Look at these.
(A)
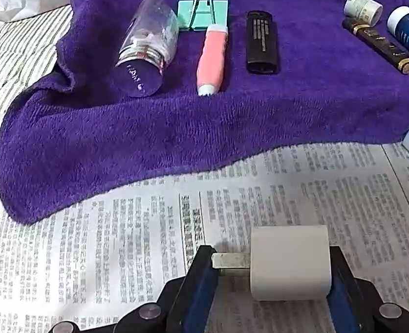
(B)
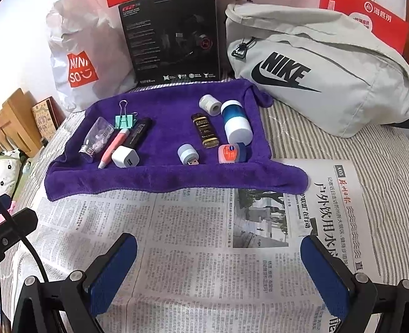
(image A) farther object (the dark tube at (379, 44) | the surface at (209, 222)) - The dark tube at (379, 44)
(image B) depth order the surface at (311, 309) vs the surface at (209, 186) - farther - The surface at (209, 186)
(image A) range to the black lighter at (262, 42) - 8 inches
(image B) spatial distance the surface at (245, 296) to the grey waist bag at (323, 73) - 12 inches
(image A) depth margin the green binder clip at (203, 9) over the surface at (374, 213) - 3 inches
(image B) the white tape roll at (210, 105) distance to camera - 12 inches
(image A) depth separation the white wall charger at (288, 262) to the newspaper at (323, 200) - 2 inches
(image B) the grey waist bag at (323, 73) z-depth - 9 inches
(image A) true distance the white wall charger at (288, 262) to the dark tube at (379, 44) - 8 inches
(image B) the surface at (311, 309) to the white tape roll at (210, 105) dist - 12 inches
